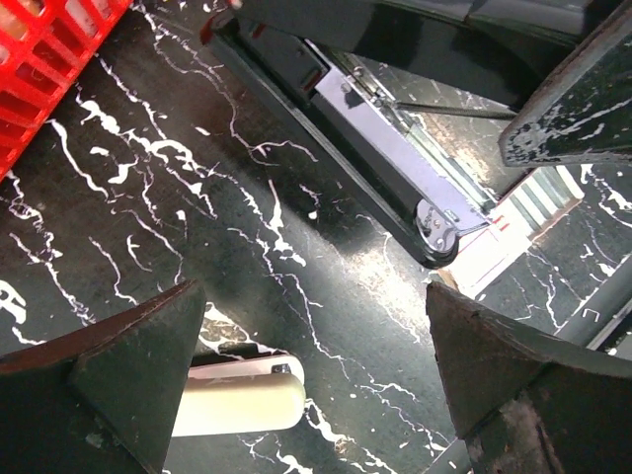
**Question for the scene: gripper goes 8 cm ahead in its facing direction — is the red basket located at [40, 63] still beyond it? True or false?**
True

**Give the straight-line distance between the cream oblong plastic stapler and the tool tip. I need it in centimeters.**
Approximately 10.2 cm

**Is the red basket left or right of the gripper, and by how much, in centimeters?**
Left 14.7 cm

